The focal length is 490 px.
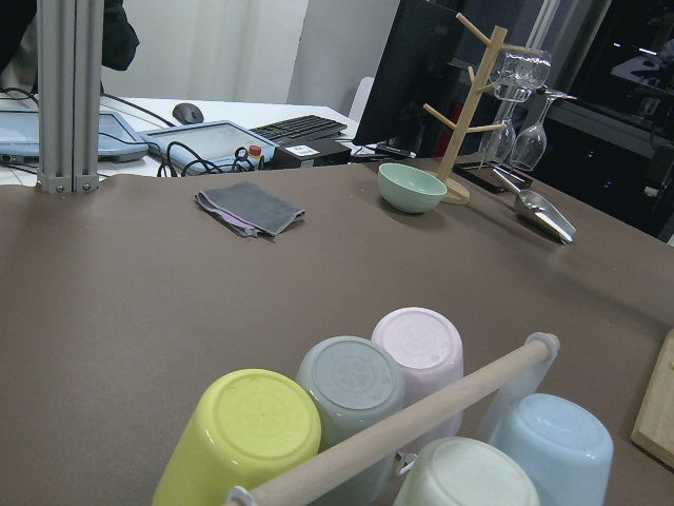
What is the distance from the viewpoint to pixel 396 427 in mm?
213

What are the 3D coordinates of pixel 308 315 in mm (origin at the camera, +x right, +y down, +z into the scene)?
(-34, 68, 559)

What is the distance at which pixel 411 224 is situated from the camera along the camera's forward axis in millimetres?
876

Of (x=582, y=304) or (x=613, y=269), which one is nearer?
(x=582, y=304)

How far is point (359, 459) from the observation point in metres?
0.19

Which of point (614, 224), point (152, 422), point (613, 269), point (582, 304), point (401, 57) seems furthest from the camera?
point (614, 224)

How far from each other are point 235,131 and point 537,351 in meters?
1.15

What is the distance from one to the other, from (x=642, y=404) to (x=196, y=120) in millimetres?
1172

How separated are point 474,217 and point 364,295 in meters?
0.46

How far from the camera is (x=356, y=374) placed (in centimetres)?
26.0

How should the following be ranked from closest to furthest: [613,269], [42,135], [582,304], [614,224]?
[42,135] → [582,304] → [613,269] → [614,224]

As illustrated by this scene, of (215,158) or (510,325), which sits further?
(215,158)

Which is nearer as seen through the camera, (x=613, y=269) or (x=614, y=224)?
(x=613, y=269)

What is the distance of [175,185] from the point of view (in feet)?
2.46

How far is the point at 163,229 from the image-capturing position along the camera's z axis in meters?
0.63

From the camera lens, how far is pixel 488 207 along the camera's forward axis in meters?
1.08

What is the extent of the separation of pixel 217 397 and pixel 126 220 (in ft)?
1.54

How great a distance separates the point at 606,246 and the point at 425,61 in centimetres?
59.4

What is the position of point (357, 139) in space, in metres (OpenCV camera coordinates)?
(0.045, -0.260, 1.097)

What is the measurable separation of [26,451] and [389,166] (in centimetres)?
75.9

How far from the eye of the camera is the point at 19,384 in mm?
380

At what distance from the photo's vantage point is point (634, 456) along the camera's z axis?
503mm

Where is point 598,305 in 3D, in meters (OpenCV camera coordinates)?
(0.427, 0.081, 0.800)
